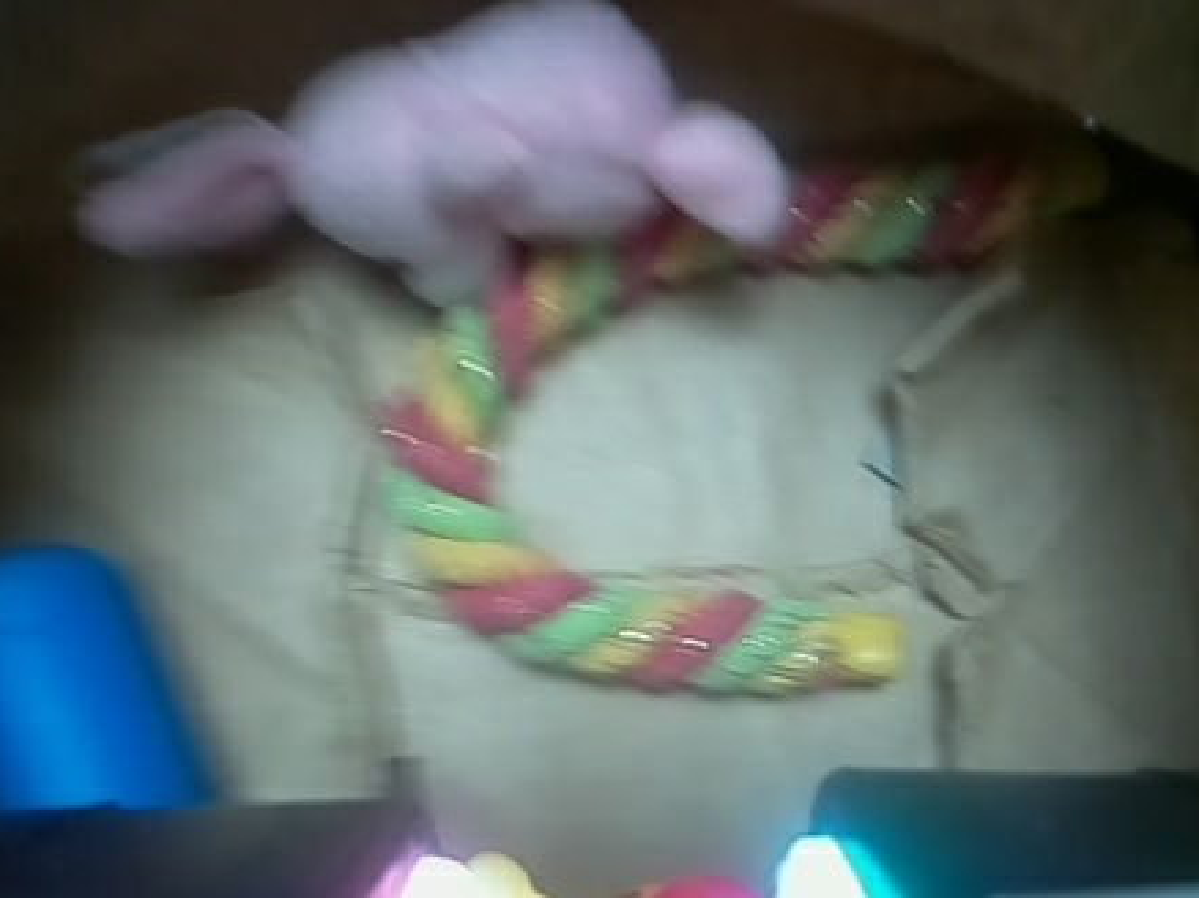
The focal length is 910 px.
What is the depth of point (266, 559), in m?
0.170
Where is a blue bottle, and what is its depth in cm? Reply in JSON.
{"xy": [45, 680], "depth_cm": 13.8}
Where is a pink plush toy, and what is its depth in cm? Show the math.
Pixel: (469, 130)
Endpoints: (403, 44), (452, 302)
Span in the image = √((452 - 403)² + (302 - 44)²) = 263 px
Physical span ≈ 4.2 cm
Distance from the camera = focal length × physical span / span in the image = 910 × 4.2 / 263 = 14.5 cm
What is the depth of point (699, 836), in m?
0.165
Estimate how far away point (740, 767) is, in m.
0.167
